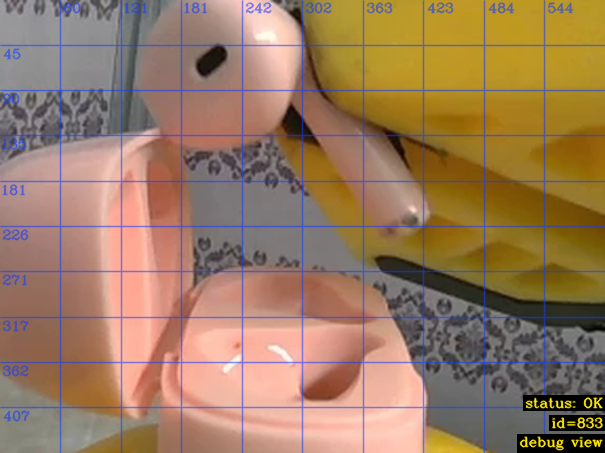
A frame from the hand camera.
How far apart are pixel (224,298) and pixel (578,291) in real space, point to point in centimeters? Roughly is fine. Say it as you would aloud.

six centimetres

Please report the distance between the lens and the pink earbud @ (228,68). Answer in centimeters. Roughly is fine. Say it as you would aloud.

eight centimetres

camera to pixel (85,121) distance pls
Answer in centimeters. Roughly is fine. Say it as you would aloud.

seventy-six centimetres

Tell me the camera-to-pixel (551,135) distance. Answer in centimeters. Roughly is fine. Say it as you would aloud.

eight centimetres

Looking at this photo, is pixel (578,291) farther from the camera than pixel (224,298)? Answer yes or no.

yes

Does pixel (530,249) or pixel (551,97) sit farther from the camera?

pixel (530,249)

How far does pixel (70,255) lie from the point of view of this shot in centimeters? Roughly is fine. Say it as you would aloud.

seven centimetres

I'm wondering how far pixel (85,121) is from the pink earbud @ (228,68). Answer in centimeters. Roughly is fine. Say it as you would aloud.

seventy-one centimetres

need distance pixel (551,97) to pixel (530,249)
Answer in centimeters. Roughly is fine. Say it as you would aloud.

four centimetres

